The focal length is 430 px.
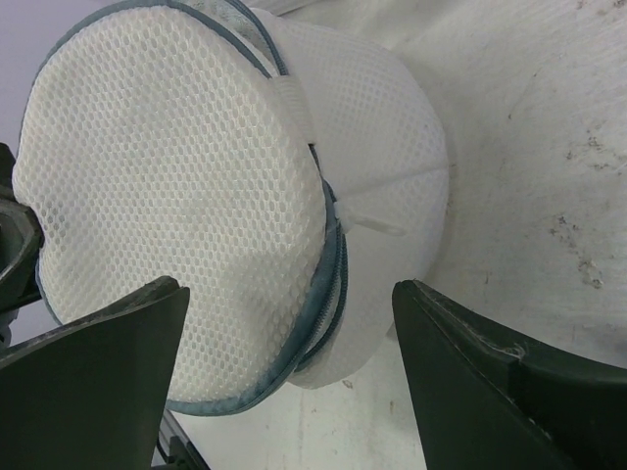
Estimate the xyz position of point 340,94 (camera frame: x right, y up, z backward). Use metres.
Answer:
(0.010, 0.052, -0.157)

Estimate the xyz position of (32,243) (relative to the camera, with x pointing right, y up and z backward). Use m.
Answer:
(-0.130, -0.004, -0.190)

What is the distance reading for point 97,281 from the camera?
183mm

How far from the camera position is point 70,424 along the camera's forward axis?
7.4cm

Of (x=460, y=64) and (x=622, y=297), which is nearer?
(x=622, y=297)

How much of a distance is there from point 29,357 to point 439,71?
0.701 ft

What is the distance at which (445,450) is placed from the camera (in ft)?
0.334

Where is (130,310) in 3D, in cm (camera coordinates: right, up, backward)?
(-4.6, -1.9, -10.6)

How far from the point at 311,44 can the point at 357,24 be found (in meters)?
0.150

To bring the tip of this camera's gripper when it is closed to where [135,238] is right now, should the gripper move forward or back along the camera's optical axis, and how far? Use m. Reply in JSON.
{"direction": "forward", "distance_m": 0.020}

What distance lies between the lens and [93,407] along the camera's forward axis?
0.083 metres

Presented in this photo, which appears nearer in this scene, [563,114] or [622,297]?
[622,297]

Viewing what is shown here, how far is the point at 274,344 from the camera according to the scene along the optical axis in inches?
5.82

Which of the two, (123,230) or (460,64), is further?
(460,64)

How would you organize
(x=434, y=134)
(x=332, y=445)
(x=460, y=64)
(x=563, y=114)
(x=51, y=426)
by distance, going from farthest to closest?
(x=332, y=445)
(x=460, y=64)
(x=434, y=134)
(x=563, y=114)
(x=51, y=426)

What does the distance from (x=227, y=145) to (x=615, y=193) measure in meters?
0.129

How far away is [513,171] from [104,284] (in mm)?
180

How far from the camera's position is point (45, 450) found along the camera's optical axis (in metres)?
0.067

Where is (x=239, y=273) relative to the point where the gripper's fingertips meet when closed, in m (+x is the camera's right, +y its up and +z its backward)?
(-0.017, 0.004, 0.000)

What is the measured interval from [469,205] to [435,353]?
10.5 centimetres

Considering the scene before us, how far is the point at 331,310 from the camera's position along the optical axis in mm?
147

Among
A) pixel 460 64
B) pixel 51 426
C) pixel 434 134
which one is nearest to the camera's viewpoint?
pixel 51 426

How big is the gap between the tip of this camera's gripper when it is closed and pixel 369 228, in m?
0.036

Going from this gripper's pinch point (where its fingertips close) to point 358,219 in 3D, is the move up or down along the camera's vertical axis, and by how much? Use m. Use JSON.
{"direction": "up", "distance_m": 0.023}

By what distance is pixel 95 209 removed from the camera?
0.570 feet

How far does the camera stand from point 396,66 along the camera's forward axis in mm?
191
